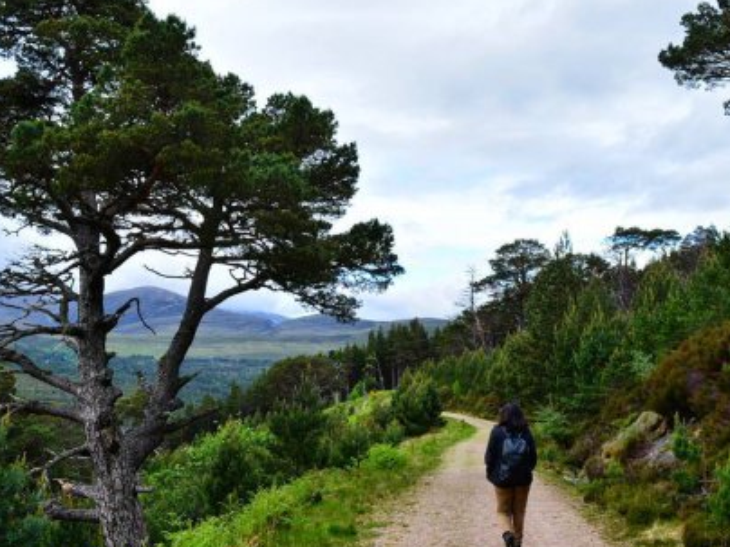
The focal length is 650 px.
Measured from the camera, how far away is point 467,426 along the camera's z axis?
36.4 metres

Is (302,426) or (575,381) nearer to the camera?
(302,426)

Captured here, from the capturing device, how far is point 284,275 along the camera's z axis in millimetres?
14555

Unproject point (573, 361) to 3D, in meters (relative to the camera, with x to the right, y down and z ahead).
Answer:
(7.31, 3.15, 23.65)

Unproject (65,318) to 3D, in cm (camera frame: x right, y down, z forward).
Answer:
(-657, 99, 1367)

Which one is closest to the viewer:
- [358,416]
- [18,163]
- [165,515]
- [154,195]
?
[18,163]

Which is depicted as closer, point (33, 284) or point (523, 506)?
point (523, 506)

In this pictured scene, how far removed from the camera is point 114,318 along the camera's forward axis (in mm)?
13565

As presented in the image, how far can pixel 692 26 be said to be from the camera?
2040 cm

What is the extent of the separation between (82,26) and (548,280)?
2760 cm

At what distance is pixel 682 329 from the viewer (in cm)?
2022

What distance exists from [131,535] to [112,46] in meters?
10.8

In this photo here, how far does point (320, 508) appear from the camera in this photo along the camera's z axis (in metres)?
12.5

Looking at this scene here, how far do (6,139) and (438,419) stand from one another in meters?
28.6

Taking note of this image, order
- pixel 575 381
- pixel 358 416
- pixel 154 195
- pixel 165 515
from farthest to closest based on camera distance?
pixel 358 416 > pixel 575 381 > pixel 165 515 > pixel 154 195

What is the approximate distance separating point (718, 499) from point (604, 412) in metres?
10.8

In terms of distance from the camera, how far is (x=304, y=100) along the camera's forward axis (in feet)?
48.7

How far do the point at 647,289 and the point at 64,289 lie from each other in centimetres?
2783

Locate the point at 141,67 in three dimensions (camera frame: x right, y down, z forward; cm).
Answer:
(-423, -390, 1207)

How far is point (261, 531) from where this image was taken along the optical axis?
10139 mm

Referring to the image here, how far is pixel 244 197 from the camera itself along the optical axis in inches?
498

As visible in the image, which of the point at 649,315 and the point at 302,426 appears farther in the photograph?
the point at 649,315

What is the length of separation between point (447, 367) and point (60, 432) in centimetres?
3633
